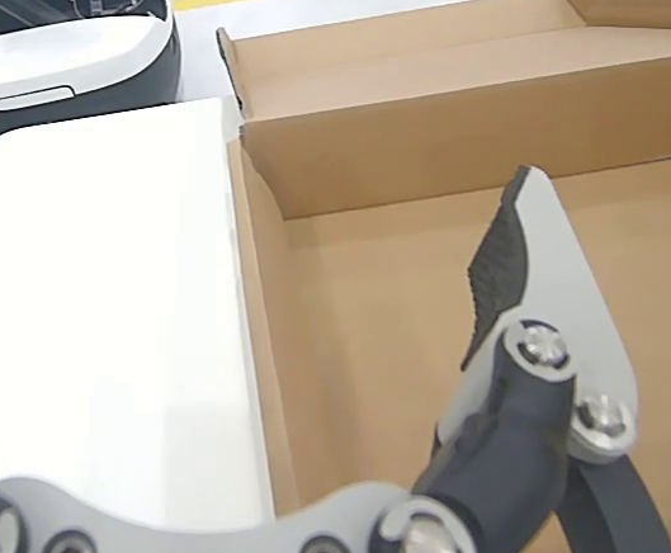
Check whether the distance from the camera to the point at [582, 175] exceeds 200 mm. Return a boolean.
true
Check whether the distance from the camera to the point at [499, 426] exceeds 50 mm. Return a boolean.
true
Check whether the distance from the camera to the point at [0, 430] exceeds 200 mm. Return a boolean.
true
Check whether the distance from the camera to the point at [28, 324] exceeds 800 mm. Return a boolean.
false
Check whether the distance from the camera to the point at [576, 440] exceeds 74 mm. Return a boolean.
true
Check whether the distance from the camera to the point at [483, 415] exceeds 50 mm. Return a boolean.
true
